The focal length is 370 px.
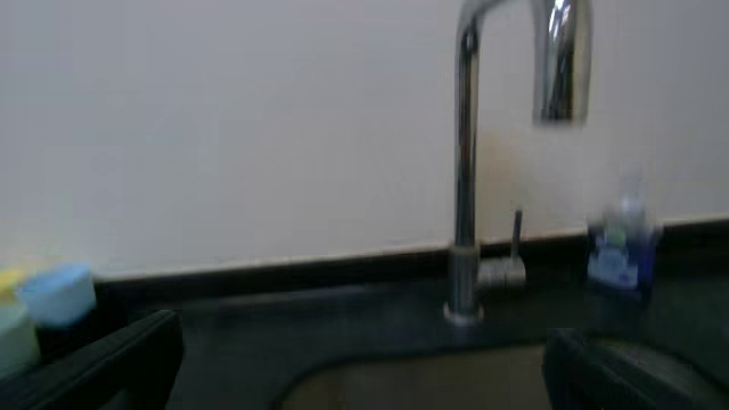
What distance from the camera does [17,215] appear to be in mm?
506

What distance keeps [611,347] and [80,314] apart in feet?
2.104

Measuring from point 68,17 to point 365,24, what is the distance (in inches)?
13.81

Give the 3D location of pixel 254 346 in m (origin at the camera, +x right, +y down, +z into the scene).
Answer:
(-0.132, 0.168, 0.453)

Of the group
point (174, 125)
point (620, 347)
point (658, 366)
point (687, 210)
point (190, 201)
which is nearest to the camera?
point (658, 366)

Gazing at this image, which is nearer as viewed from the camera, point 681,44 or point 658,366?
point 658,366

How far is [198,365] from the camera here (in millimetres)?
433

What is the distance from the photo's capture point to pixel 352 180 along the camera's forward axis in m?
0.511

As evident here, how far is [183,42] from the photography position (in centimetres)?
45.0

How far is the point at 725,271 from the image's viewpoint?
507mm

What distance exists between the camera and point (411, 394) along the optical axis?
377 mm

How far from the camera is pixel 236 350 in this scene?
1.474 ft

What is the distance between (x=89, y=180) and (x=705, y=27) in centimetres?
82.8

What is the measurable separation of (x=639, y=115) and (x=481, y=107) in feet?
0.733

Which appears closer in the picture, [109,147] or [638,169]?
[109,147]

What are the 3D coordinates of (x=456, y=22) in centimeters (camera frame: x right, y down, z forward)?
(11.6, -23.2, 46.1)

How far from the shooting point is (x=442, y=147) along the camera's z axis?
503 millimetres

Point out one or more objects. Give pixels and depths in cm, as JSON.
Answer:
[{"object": "small blue bottle", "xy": [621, 251], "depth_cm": 46.5}, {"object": "faucet", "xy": [466, 171], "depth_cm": 41.9}, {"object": "blue cup", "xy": [51, 295], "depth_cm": 45.3}]
